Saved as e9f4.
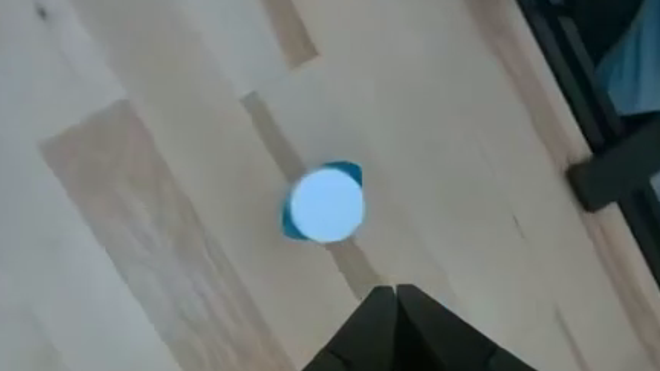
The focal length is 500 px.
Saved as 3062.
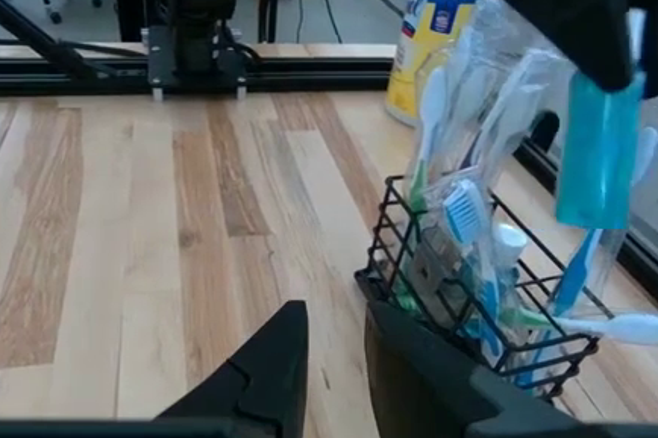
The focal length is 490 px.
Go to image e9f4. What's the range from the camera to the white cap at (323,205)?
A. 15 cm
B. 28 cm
A
